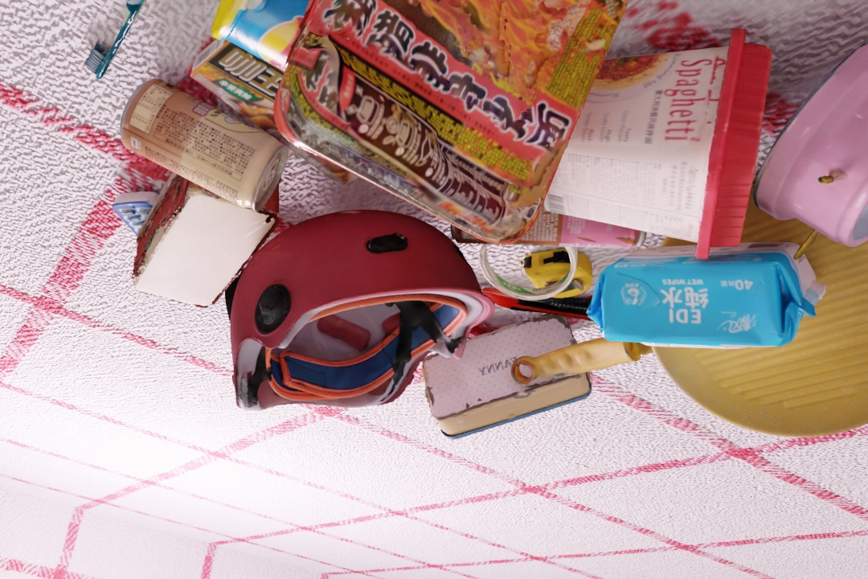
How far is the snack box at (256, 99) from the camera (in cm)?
54.5
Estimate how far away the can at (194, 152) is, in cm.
55.7
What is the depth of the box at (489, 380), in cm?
79.0
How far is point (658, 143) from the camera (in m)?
0.42
